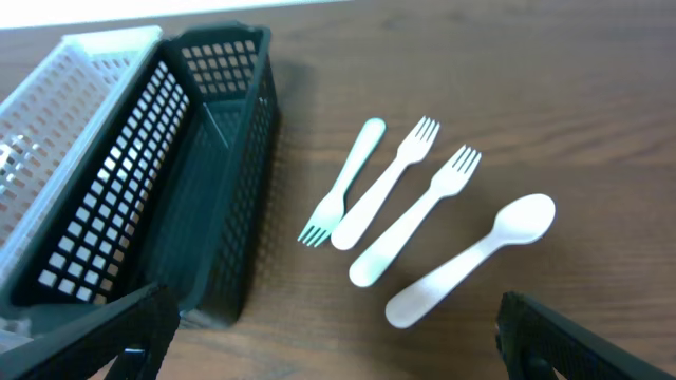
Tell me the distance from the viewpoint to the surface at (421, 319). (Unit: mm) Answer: 242 millimetres.
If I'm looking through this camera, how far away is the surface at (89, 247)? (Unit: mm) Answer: 254 millimetres.
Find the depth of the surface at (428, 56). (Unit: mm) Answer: 422 millimetres.
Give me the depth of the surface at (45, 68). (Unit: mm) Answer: 350 millimetres.
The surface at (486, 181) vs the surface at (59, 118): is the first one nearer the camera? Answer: Yes.
